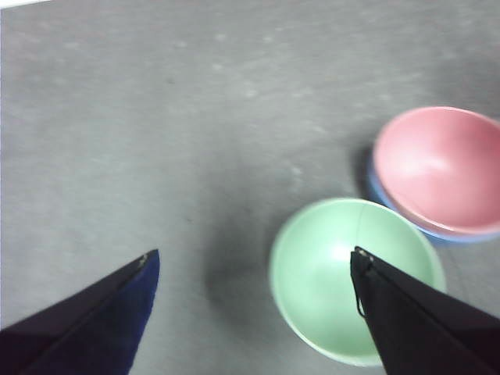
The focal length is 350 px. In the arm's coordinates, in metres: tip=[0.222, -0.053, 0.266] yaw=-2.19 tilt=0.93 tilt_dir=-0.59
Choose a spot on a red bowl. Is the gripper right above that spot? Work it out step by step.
Red bowl: pixel (436, 154)
Spot straight below the gripper: (267, 359)
Offset right in the image: about 0.206 m
Offset up in the image: about 0.213 m
Image right, in the arm's axes = (cos(yaw), sin(yaw)) = (cos(-2.19), sin(-2.19)) = (-0.580, -0.814)
Image up, in the arm's axes = (-sin(yaw), cos(yaw)) = (0.814, -0.580)
Move = offset right * image right + offset up * image up = 0.206 * (-0.580, -0.814) + 0.213 * (0.814, -0.580) = (0.054, -0.291) m
Goal = tip + move = (0.222, -0.053) + (0.054, -0.291) = (0.276, -0.344) m
Length of the move = sqrt(0.054^2 + (-0.291)^2) = 0.296 m
Lined up (within 0.02 m)? 0.296 >= 0.02, so no
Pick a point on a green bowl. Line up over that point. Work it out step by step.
Green bowl: pixel (309, 269)
Spot straight below the gripper: (267, 359)
Offset right in the image: about 0.047 m
Offset up in the image: about 0.084 m
Image right, in the arm's axes = (cos(yaw), sin(yaw)) = (cos(-2.19), sin(-2.19)) = (-0.580, -0.814)
Image up, in the arm's axes = (-sin(yaw), cos(yaw)) = (0.814, -0.580)
Move = offset right * image right + offset up * image up = 0.047 * (-0.580, -0.814) + 0.084 * (0.814, -0.580) = (0.041, -0.087) m
Goal = tip + move = (0.222, -0.053) + (0.041, -0.087) = (0.263, -0.140) m
Length of the move = sqrt(0.041^2 + (-0.087)^2) = 0.096 m
Lined up to begin with (within 0.02 m)? 0.096 >= 0.02, so no
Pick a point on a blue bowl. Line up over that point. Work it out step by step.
Blue bowl: pixel (383, 198)
Spot straight below the gripper: (267, 359)
Offset right in the image: about 0.123 m
Offset up in the image: about 0.141 m
Image right, in the arm's axes = (cos(yaw), sin(yaw)) = (cos(-2.19), sin(-2.19)) = (-0.580, -0.814)
Image up, in the arm's axes = (-sin(yaw), cos(yaw)) = (0.814, -0.580)
Move = offset right * image right + offset up * image up = 0.123 * (-0.580, -0.814) + 0.141 * (0.814, -0.580) = (0.043, -0.182) m
Goal = tip + move = (0.222, -0.053) + (0.043, -0.182) = (0.265, -0.235) m
Length of the move = sqrt(0.043^2 + (-0.182)^2) = 0.187 m
Lined up to begin with (within 0.02 m)? 0.187 >= 0.02, so no
